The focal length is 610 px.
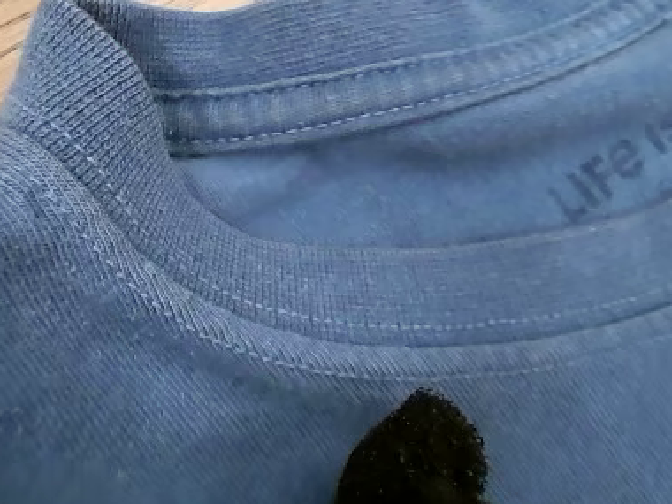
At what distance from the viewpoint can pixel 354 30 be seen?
0.10m

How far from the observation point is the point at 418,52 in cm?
9.8

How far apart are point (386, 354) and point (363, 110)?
0.122 feet

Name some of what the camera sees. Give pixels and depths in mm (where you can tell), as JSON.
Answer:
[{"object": "bunched cloth", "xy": [124, 404]}, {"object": "collar rib", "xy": [352, 289], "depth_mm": 91}]

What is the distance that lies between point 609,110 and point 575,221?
0.02 metres

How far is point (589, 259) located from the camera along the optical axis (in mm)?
98

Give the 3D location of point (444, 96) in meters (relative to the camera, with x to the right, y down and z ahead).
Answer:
(0.018, -0.025, 0.098)

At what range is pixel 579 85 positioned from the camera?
4.02 inches

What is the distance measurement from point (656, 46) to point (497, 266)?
0.05 metres

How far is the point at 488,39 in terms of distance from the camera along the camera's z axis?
0.10 m

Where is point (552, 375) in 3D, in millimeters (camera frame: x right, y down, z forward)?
(32, 18, 94)

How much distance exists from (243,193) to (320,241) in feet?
0.04

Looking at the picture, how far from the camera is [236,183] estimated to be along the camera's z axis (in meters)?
0.09

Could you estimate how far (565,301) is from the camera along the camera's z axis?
0.10m

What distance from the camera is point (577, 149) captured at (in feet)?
0.34
